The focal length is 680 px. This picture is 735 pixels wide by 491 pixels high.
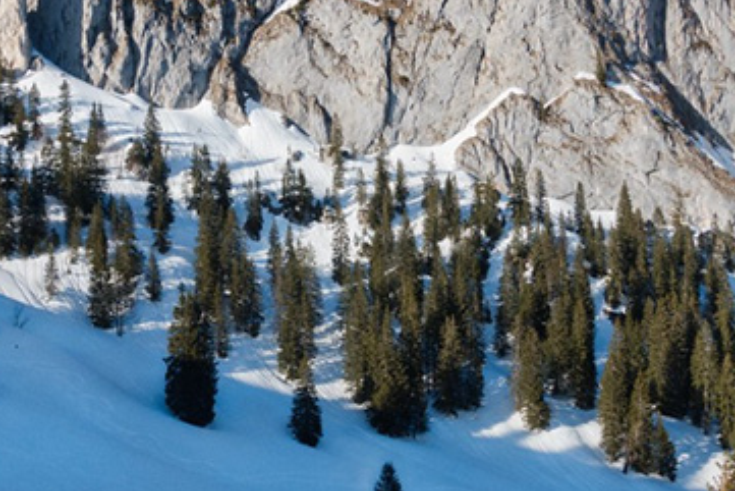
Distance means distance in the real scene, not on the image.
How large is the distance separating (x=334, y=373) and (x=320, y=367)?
5.46ft

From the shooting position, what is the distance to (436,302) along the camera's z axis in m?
73.0

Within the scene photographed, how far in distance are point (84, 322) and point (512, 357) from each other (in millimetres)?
45389

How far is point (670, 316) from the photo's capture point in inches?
2996

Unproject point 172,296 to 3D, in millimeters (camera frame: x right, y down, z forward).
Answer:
(-21691, 5709, 72149)

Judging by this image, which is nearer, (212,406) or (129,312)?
(212,406)

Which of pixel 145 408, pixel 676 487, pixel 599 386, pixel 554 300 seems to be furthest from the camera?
pixel 554 300

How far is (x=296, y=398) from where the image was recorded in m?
50.6

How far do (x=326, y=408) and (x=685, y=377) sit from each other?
36.6m

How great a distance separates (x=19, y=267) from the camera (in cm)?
6808

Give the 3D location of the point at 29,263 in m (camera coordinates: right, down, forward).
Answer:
(-36.81, 2.01, 69.04)

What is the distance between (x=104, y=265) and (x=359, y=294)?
2571 cm

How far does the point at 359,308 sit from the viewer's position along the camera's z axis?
6717 centimetres

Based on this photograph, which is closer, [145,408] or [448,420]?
[145,408]

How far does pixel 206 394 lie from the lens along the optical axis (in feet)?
161

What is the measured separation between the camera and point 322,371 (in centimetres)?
6817

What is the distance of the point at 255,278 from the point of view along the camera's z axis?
248ft

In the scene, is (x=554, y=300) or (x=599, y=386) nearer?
(x=599, y=386)

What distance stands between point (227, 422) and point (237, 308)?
21.3 meters

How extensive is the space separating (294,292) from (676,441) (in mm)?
37899

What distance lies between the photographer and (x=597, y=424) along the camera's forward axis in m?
64.5

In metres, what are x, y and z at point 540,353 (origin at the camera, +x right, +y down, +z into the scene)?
(15.95, 10.42, 66.63)

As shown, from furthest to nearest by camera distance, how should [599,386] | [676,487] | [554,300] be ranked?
[554,300], [599,386], [676,487]
